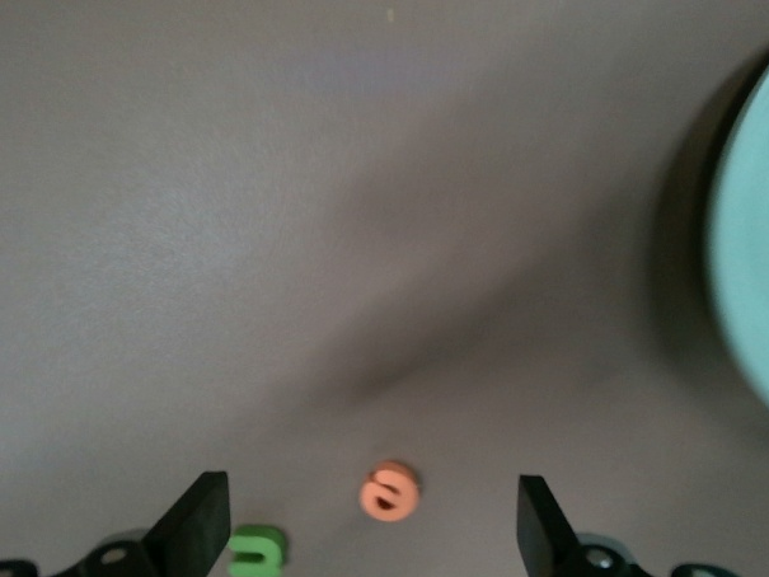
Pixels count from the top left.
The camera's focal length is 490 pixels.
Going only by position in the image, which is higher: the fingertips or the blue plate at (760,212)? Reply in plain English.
The blue plate at (760,212) is higher in the image.
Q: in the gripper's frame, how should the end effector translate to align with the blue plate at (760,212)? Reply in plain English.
I'd say 15.5 cm right and 9.4 cm up.
